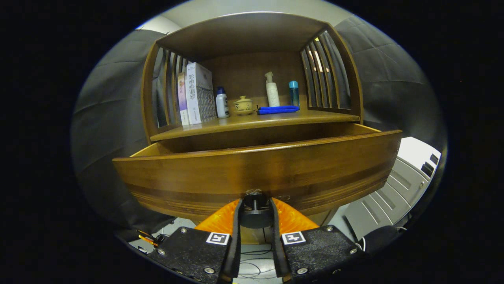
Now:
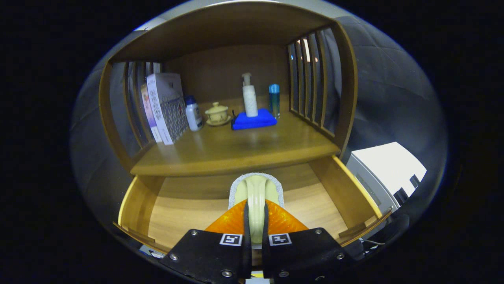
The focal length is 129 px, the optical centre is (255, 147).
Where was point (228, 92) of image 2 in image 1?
[253, 92]
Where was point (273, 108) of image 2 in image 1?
[294, 101]
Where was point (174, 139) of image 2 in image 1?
[202, 119]
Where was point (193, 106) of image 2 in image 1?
[222, 95]
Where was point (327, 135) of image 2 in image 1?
[344, 110]
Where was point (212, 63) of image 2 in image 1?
[240, 66]
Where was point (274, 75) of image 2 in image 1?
[292, 77]
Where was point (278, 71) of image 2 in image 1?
[296, 74]
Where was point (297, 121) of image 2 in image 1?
[316, 110]
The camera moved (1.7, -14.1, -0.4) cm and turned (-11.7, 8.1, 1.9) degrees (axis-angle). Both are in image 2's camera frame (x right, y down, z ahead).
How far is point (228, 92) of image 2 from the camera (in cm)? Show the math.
Match in image 1: (253, 92)
Lens distortion: too large to triangulate
Depth ≈ 45.0 cm
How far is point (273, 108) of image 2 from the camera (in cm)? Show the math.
Match in image 1: (294, 101)
Lens distortion: too large to triangulate
Depth ≈ 42.6 cm
